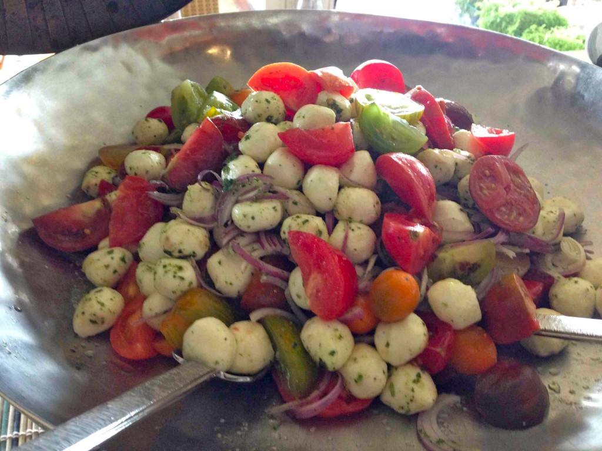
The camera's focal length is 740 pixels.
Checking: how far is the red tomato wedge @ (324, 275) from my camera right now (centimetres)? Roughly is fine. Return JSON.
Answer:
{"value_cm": 34}
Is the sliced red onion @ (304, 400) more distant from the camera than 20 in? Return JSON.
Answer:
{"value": false}
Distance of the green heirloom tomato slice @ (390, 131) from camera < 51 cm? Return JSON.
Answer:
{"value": true}
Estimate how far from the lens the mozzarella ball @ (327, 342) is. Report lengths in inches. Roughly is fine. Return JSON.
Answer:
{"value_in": 13}
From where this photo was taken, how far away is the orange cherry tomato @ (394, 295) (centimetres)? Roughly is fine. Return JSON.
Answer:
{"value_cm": 34}
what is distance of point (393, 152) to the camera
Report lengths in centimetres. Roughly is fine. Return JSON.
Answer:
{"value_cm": 39}
